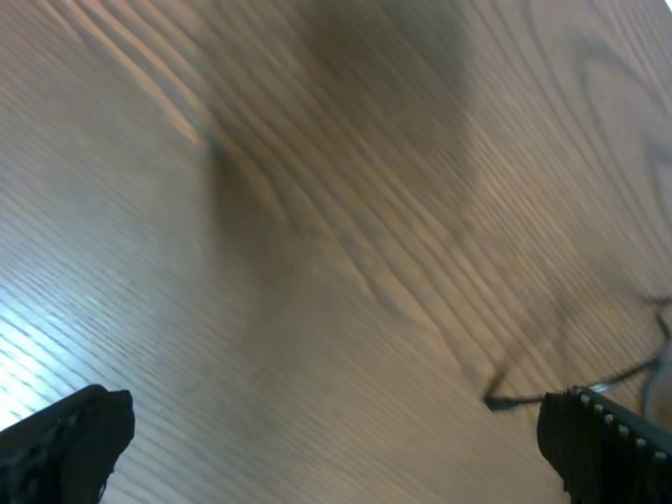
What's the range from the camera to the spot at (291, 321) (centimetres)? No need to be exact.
27 centimetres.

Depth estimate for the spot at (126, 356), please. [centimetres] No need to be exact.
That's 24 centimetres.

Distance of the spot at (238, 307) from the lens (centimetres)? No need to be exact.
About 26 centimetres from the camera.

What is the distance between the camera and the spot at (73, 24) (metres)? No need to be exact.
Close to 0.22 metres.

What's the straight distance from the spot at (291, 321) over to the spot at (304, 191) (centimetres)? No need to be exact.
About 8 centimetres, straight-line.

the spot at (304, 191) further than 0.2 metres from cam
Yes

